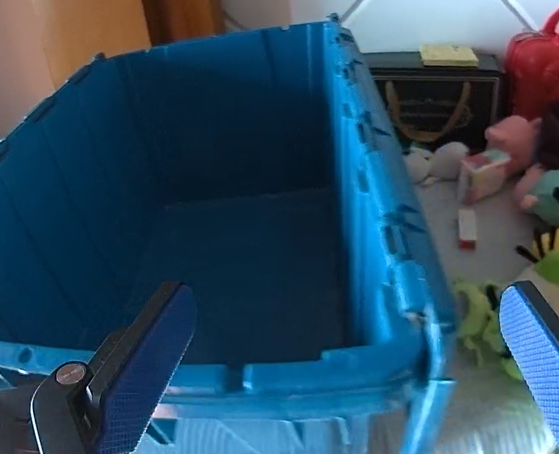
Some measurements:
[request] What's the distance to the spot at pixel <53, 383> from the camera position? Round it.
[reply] Estimated at 8 centimeters.
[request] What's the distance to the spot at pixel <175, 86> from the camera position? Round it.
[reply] Estimated at 66 centimeters.
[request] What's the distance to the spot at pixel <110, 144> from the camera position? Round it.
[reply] Estimated at 62 centimeters.
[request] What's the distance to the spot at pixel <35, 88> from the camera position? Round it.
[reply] Estimated at 111 centimeters.
